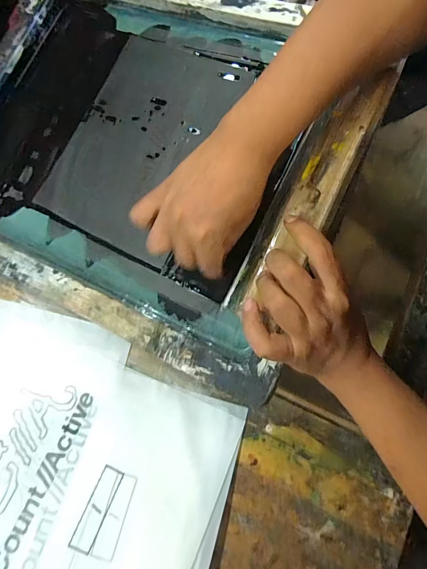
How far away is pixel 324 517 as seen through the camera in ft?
1.38

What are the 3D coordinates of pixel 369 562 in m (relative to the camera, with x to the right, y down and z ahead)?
(0.170, 0.279, 0.414)

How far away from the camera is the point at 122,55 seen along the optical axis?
0.45 metres

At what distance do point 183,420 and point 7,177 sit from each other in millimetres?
377

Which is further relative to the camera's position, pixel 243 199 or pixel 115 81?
pixel 115 81

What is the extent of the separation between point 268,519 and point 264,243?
30.1 cm

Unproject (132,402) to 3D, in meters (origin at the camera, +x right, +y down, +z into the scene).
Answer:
(-0.087, 0.125, 0.463)

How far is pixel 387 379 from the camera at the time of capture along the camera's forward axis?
0.32 metres

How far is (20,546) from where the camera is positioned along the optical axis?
46.1 centimetres

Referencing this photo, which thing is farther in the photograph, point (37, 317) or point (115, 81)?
point (37, 317)

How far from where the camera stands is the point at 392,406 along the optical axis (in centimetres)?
31.0

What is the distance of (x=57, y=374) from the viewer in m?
0.49

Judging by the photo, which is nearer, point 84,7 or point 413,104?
point 413,104

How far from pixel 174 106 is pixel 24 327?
13.24 inches

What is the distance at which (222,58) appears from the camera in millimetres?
398

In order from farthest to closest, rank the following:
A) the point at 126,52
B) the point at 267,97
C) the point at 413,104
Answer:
the point at 126,52 → the point at 413,104 → the point at 267,97

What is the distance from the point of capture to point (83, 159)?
44.8 centimetres

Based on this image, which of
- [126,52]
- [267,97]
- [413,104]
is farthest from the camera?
[126,52]

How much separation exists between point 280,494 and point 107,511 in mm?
184

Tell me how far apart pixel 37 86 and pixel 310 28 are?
398mm

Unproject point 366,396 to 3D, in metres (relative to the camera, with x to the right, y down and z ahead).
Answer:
(0.137, 0.091, 0.316)

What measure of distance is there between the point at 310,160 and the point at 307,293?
0.14 meters

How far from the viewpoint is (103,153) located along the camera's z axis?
0.44 m
